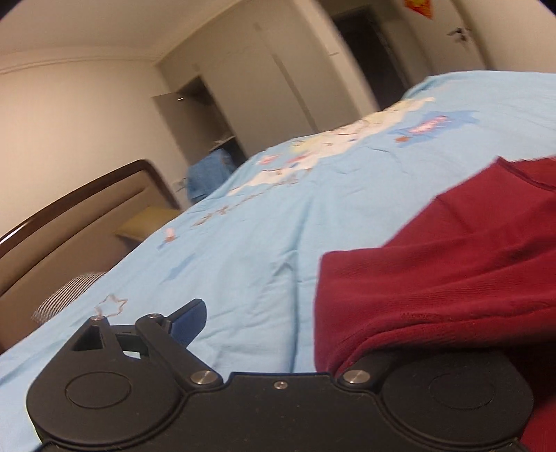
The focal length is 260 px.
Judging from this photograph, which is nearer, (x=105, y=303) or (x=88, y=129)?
(x=105, y=303)

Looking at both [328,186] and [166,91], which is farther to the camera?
[166,91]

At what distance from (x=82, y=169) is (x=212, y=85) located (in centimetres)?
189.0

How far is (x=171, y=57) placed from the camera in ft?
8.546

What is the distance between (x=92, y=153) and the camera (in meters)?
1.722

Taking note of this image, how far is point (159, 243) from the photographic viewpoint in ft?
2.840

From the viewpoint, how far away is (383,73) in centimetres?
350.6

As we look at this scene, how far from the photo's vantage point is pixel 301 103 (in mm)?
2612

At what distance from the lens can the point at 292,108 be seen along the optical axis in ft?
8.740

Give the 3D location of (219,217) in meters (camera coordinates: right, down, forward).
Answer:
(-0.220, -0.072, 0.870)

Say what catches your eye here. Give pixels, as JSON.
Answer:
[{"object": "red garment", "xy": [451, 279]}]

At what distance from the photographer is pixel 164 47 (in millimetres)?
2526

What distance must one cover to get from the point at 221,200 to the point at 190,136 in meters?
2.345

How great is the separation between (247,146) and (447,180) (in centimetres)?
297.2

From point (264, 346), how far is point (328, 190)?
38.9 cm

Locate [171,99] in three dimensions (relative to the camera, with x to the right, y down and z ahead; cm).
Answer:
(-145.7, -179.5, 278.5)

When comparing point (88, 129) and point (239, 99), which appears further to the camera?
point (239, 99)

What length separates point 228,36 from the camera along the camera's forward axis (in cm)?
235.1
